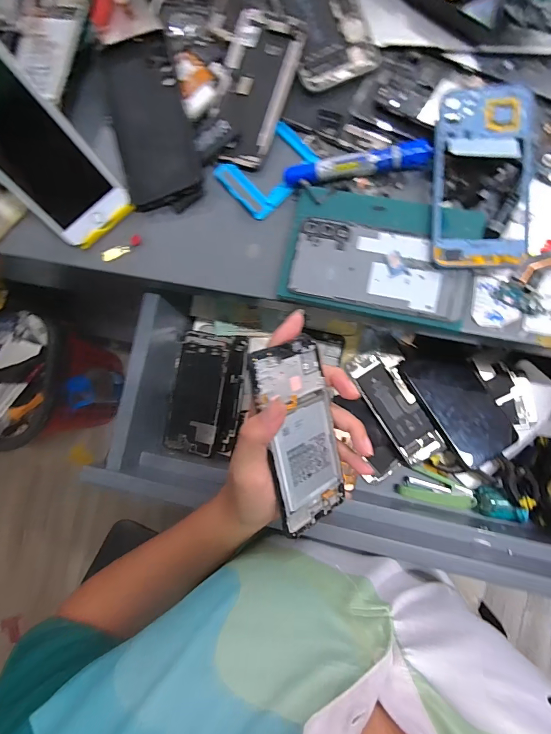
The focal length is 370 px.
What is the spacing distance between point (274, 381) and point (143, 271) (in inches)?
7.84

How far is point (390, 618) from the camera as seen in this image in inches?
9.84

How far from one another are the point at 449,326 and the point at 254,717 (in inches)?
11.88

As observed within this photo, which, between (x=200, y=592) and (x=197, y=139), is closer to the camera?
(x=200, y=592)

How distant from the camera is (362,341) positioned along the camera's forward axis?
1.575 feet

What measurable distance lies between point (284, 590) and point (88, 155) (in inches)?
16.13

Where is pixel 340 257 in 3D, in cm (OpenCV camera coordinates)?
(5.9, -9.8, 34.1)

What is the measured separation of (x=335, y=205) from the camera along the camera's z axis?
13.70 inches

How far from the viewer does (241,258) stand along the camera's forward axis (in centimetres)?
37.2

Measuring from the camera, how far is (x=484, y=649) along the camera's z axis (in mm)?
243

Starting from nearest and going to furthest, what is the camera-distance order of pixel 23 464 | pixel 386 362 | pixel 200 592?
pixel 200 592
pixel 386 362
pixel 23 464

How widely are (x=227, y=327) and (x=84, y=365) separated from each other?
0.59 meters

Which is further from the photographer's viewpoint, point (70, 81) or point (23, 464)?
point (23, 464)

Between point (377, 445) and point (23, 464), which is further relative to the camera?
point (23, 464)

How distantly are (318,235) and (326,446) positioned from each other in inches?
7.54

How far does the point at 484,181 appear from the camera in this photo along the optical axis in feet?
1.14

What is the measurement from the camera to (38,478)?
111.4 centimetres

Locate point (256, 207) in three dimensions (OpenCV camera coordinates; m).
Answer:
(-0.018, -0.156, 0.376)

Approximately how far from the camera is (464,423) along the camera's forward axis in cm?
44.2

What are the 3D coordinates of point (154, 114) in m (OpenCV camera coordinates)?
(-0.119, -0.247, 0.383)

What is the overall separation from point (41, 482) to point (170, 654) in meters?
1.12

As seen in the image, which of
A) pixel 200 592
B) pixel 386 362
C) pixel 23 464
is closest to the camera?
pixel 200 592

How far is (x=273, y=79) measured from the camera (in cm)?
37.1
